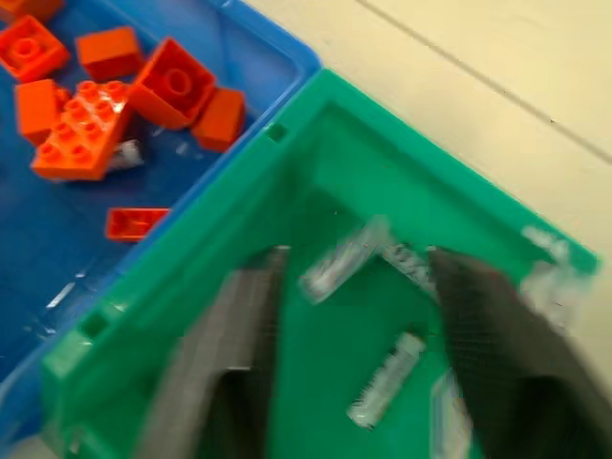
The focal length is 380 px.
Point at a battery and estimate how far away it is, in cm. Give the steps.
Pixel: (368, 408)
Endpoints: (357, 424), (418, 338)
Size in pixels = sqrt((418 - 357)^2 + (424 - 338)^2) = 105 px
True size ≈ 5.1 cm
Depth = focal length * true size / size in pixels = 380 * 5.1 / 105 = 18.5 cm
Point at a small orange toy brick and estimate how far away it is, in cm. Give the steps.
Pixel: (109, 53)
Endpoints: (80, 61), (139, 47)
Size in pixels = sqrt((139 - 80)^2 + (61 - 47)^2) = 61 px
True size ≈ 3.5 cm
Depth = focal length * true size / size in pixels = 380 * 3.5 / 61 = 21.8 cm
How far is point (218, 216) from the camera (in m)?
0.13
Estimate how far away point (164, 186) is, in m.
0.21
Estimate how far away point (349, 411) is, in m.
0.18
